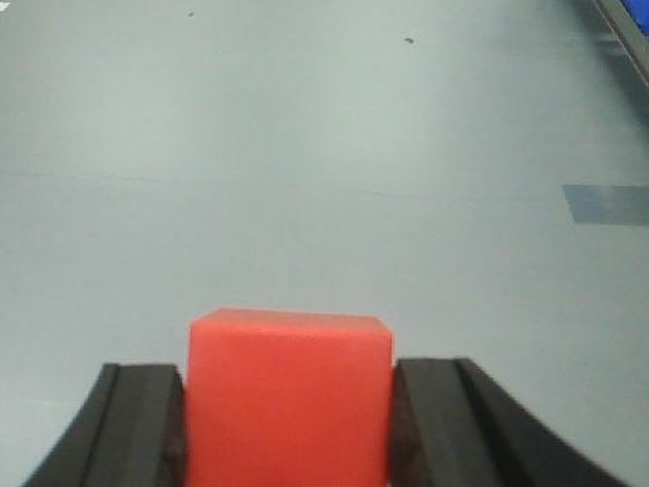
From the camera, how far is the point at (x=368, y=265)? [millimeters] 1453 mm
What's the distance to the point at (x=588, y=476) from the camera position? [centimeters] 8.4 cm
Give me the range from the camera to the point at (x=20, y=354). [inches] 51.4 in
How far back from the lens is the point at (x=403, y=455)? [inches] 4.2 in
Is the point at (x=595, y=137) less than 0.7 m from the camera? no
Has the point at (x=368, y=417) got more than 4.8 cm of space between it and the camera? yes
